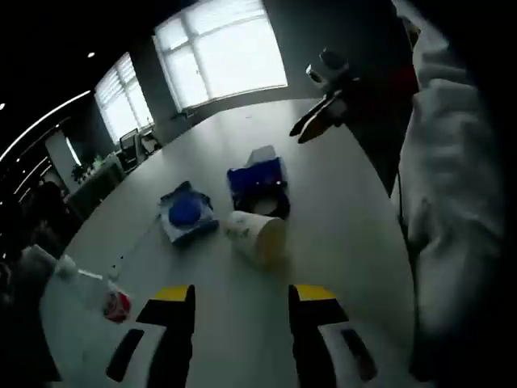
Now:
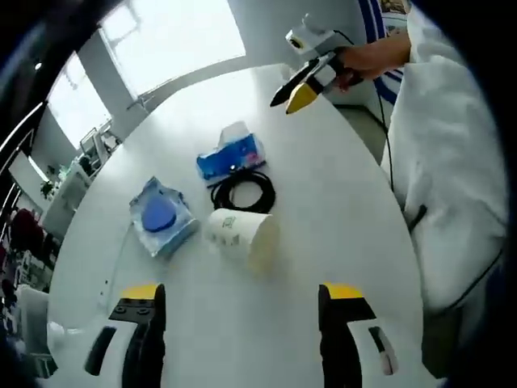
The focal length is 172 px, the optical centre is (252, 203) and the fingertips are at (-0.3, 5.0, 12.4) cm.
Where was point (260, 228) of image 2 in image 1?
[267, 227]
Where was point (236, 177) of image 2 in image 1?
[259, 191]
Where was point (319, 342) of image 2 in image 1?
[292, 344]
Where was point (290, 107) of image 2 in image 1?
[302, 137]
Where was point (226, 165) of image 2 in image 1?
[252, 180]
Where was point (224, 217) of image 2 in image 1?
[238, 216]
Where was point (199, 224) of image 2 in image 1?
[219, 223]
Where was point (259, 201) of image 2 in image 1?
[275, 211]
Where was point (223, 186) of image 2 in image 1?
[246, 197]
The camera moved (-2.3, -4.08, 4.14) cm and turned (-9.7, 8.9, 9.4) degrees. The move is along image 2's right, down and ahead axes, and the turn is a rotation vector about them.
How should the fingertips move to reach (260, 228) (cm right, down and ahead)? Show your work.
Match in image 1: (267, 227)
Lens distortion: small
Corrected for the turn = (267, 227) rotated by (9.7, -8.9, -9.4) degrees = (242, 197)
Shift in y = 197 - 228 = -31 px
Pixels from centre = 197 - 203 = -6 px
Depth = (focal length · move down - pixels from centre · move ahead) / shift = (172 · (-4.08) - (-6) · 4.14) / (-31) = (-701.76 - (-24.84)) / (-31) = -676.92 / (-31) = 21.8 cm
Right of the camera = (x - centre x) · depth / focal length = (260 - 252) · 21.8 / 172 = 1.0 cm
Down from the camera = (y - centre y) · depth / focal length = (228 - 203) · 21.8 / 172 = 3.2 cm
Offset = (right, down, depth) - fingertips = (1.0, 3.2, 21.8) - (-0.3, 5.0, 12.4) = (1.3, -1.8, 9.4) cm
If I closed now, would that point be between the fingertips? no
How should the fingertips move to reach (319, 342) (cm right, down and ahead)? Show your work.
Match in image 1: (292, 344)
Lens distortion: too large to triangulate
Depth by eye ≈ 15.2 cm
Right of the camera ≈ 8.6 cm
Down from the camera ≈ 17.7 cm
Offset = (right, down, depth) - fingertips = (8.6, 17.7, 15.2) - (-0.3, 5.0, 12.4) = (8.9, 12.7, 2.8) cm
If I closed now, would that point be between the fingertips? no
